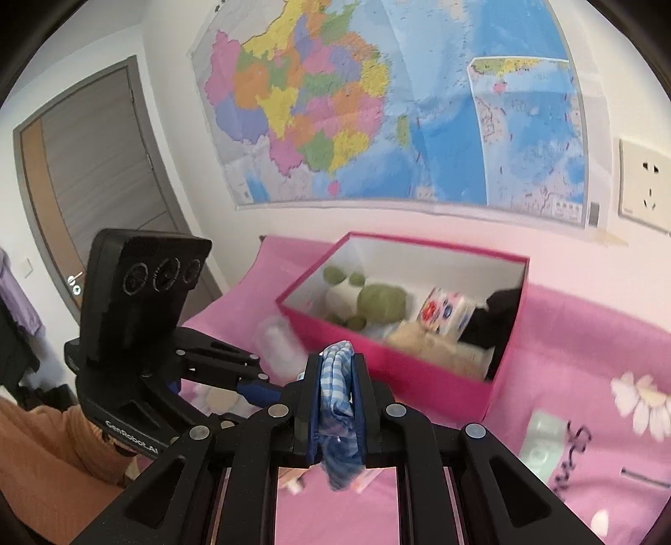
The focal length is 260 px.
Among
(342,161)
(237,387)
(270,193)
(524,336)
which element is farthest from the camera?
(270,193)

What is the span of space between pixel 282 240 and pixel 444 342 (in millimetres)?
489

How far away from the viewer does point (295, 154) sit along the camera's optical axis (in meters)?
0.443

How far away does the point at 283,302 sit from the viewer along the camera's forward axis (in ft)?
1.086

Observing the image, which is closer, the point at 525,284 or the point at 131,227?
the point at 525,284

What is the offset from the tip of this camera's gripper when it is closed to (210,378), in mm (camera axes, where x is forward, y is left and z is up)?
(11, 80, -16)

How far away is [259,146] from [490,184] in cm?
48.6

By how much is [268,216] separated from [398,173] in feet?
1.430

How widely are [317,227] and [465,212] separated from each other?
0.323 metres

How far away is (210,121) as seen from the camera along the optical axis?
590 millimetres

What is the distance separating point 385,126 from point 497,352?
0.995ft

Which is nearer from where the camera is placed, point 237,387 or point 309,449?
point 309,449

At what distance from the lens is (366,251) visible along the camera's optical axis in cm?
40.3

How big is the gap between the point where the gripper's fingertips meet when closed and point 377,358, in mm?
111

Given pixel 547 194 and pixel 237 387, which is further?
pixel 547 194

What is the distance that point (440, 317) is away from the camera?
27.2cm

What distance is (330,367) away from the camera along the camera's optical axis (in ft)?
0.358

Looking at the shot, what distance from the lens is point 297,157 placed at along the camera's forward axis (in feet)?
1.462

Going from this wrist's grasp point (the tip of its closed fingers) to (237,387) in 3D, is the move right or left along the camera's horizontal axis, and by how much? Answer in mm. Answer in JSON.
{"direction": "left", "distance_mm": 60}

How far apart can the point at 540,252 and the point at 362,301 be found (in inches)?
9.21

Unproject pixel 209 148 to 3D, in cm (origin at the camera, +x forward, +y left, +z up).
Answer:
(68.9, 42.5, 48.1)

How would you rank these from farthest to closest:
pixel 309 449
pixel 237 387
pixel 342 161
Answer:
pixel 342 161 → pixel 237 387 → pixel 309 449

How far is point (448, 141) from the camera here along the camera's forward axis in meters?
0.245

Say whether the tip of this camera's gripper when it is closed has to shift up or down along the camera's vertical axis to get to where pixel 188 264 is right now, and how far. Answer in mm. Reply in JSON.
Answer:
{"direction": "up", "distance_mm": 53}

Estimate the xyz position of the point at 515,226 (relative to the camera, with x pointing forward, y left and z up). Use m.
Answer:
(0.248, -0.210, 0.079)

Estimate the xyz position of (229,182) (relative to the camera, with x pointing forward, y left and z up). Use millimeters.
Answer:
(717, 342, 352)

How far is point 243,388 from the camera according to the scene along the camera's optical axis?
0.137 metres
